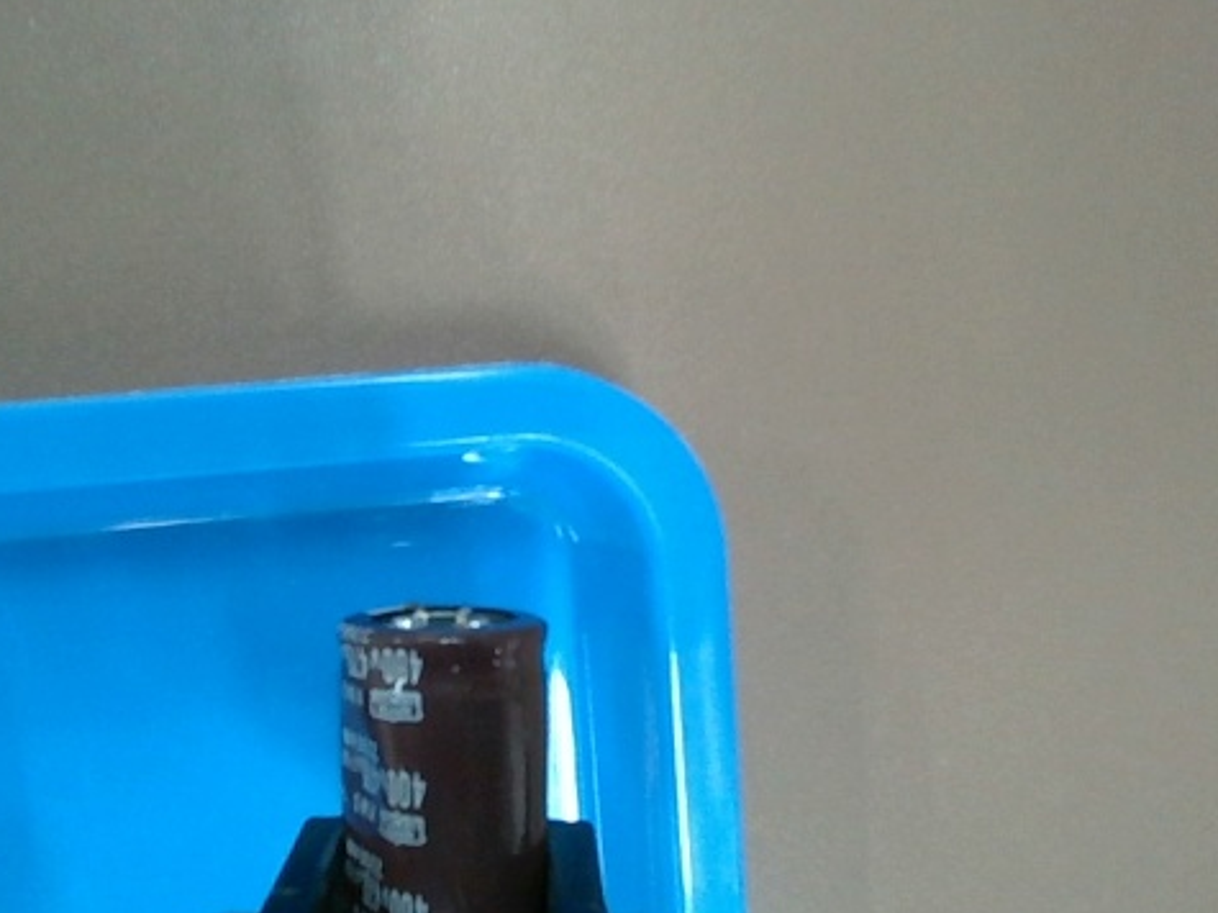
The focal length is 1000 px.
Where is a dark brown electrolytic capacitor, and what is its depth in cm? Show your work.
Location: (439, 845)
Edge pixels: (344, 843), (544, 843)
Span in pixels = 544 - 344 = 200 px
True span ≈ 2.8 cm
Depth = focal length × true span / span in pixels = 1000 × 2.8 / 200 = 14.0 cm
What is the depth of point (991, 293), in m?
0.21
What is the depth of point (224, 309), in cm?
19.0
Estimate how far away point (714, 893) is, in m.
0.18
